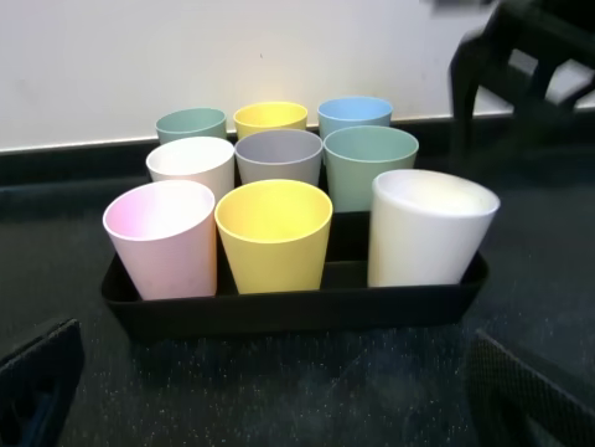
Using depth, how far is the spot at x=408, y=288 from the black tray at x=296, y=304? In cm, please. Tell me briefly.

roughly 8.0 cm

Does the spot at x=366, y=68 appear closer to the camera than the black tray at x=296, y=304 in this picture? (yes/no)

no

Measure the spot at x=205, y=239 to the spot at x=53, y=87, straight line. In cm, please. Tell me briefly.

Estimated: 39.7 cm.

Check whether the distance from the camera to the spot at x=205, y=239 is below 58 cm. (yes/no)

yes

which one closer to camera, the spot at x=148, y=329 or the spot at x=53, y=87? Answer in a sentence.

It's the spot at x=148, y=329.

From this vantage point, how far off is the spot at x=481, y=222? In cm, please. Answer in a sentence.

It's roughly 27.8 cm from the lens.

